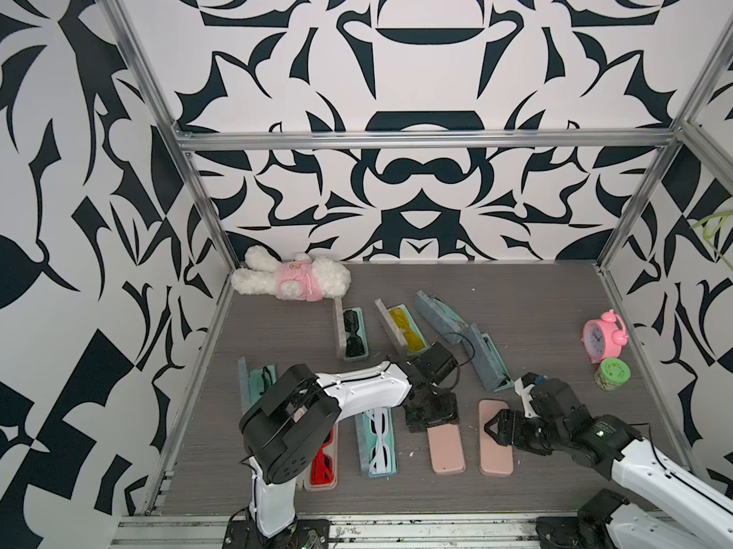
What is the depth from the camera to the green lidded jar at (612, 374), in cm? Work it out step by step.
Edge pixels: (594, 374), (631, 374)
Physical span: about 8.5 cm
Apparent span = 631 - 594 = 37 px
Focal length: about 390 px
Depth = focal length * physical span / apparent span = 390 * 8.5 / 37 = 89.6 cm
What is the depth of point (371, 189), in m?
1.07
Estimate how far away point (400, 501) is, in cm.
80.3
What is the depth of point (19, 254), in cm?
57.6
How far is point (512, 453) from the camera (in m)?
0.84
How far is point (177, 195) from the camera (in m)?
0.99
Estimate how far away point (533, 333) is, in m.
1.04
